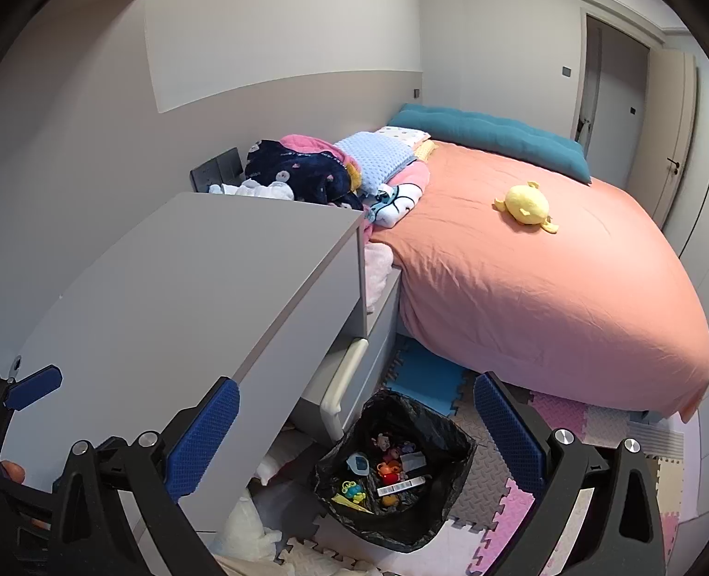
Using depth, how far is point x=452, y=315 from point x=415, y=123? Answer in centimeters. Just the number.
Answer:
141.3
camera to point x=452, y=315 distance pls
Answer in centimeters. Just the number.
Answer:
82.7
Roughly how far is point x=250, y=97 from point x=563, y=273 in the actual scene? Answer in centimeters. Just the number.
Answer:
110.6
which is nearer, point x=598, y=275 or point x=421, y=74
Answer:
point x=598, y=275
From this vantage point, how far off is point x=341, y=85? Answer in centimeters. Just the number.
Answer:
108.4
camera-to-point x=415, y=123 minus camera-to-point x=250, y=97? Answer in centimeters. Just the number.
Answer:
94.9
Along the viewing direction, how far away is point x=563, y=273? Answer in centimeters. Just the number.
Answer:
72.7
